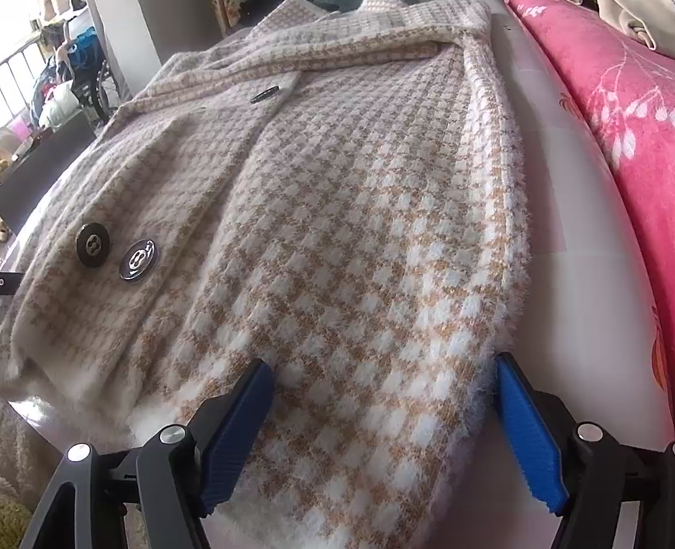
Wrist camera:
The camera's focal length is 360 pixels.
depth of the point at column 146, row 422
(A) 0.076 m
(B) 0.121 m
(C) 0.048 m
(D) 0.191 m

(B)

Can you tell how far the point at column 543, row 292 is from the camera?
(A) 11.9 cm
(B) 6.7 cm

(A)

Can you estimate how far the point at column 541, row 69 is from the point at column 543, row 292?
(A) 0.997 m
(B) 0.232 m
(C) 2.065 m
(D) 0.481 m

(B)

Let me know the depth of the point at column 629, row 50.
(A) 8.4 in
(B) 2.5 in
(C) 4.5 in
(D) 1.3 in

(A)

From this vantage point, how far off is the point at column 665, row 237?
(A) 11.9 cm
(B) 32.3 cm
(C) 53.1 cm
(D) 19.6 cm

(A)

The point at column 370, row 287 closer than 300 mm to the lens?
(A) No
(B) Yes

(B)

